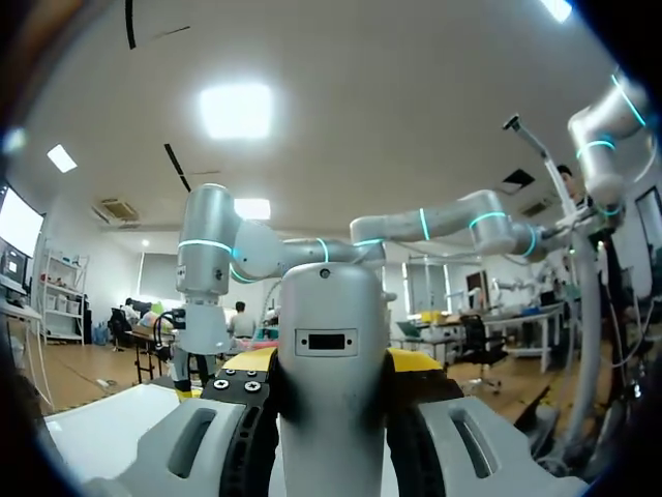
How much is the distance from pixel (258,299) to the square light panel at (238,110) (m)? Use a full sentence. Going straight from pixel (258,299) to the square light panel at (238,110) covers 4.21 m.
What's the distance from my viewpoint to the white ceiling at (393,135) (m)? Use a full sentence. The camera is separated from the white ceiling at (393,135) by 1.93 m.
Between pixel (478,145) and the square light panel at (238,110), which is at greater depth? Use a full sentence. Between pixel (478,145) and the square light panel at (238,110), the greater distance from the camera belongs to pixel (478,145).
need distance pixel (172,178) to the white ceiling at (393,135)
Use m. Use a full sentence. Measured in 3D, the distance from pixel (172,178) to the white ceiling at (393,135) is 2.75 m.
If you measured straight from pixel (278,163) to pixel (478,145) with a ruler, what would you get (m)? Use a full sentence. The real-world distance between pixel (278,163) and pixel (478,145) is approximately 2.33 m.
Can you tell how far pixel (380,263) is from the camera (m)? Use a full sentence. In this image, the depth of pixel (380,263) is roughly 0.67 m.
Depth-wise, which is further back, pixel (278,163) or pixel (455,287)? Use a full sentence. Out of pixel (278,163) and pixel (455,287), the one further from the camera is pixel (455,287).
depth check: pixel (172,178) vs pixel (230,127), which is farther
Use a full sentence. Between pixel (172,178) and pixel (230,127), the greater distance from the camera belongs to pixel (172,178).
